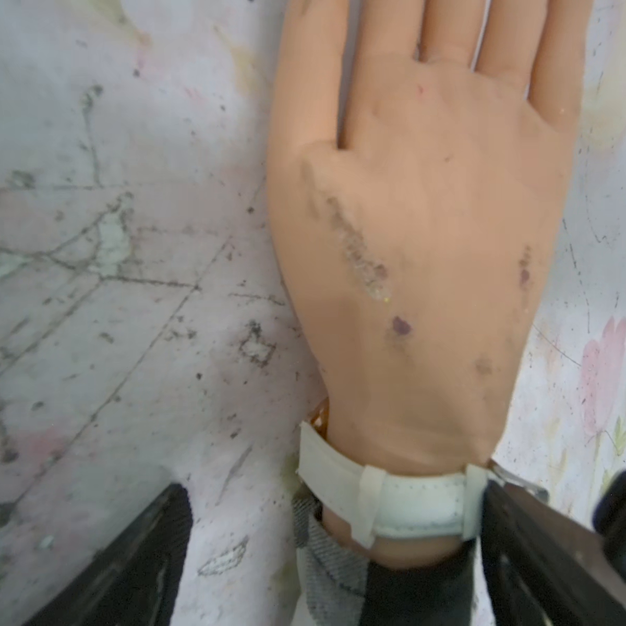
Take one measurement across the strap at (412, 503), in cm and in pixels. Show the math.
Real size ≈ 5.0 cm
Edge pixels: (299, 475), (480, 521)
Size in the image = √((480 − 299)² + (521 − 475)²) = 187 px
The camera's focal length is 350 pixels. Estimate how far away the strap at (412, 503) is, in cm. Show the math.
Distance = focal length × real size ÷ size in the image = 350 × 5.0 ÷ 187 = 9.4 cm
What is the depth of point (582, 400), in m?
0.278
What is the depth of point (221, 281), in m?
0.097
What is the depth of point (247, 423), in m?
0.107
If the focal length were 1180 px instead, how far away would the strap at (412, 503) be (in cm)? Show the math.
Distance = focal length × real size ÷ size in the image = 1180 × 5.0 ÷ 187 = 31.6 cm
